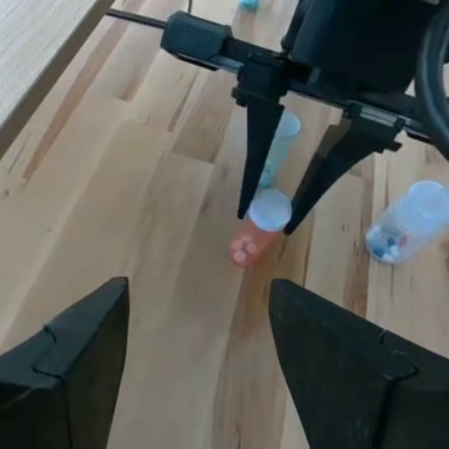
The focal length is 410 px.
fingers to the pink bottle located at (253, 233) forward along the tool axis: 15.1 cm.
required lateral move for the pink bottle located at (253, 233): Right.
